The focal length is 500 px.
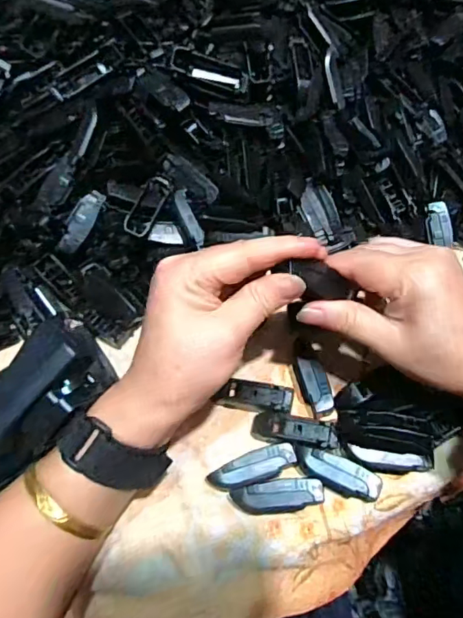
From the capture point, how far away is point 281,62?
397 mm

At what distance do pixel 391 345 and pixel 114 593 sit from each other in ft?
0.73

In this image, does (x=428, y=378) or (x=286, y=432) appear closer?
(x=428, y=378)

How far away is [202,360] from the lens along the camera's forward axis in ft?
0.82

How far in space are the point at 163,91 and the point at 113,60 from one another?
0.164 feet

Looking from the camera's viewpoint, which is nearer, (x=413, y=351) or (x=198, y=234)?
(x=413, y=351)

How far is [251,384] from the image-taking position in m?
0.34

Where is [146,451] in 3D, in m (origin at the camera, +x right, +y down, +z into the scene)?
(-0.043, 0.074, 0.269)

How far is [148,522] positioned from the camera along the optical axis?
31.9 cm

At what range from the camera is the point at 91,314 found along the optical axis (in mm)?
382

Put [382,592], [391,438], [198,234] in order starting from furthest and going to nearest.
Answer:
[382,592], [198,234], [391,438]

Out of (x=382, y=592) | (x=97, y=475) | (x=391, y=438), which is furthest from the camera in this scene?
(x=382, y=592)

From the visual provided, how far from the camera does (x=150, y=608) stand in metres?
0.31

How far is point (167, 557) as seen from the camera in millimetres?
308

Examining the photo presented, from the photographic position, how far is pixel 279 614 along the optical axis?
32.0 cm

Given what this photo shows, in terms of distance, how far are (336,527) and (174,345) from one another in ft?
0.51

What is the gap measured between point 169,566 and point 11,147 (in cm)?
30.2

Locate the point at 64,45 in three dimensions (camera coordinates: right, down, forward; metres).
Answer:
(-0.119, -0.190, 0.372)

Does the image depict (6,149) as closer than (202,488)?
No

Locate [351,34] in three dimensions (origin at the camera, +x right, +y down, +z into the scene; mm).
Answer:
(99, -226, 404)

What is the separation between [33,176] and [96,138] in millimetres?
54

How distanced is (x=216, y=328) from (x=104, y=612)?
199 mm

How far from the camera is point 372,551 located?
38.2 centimetres
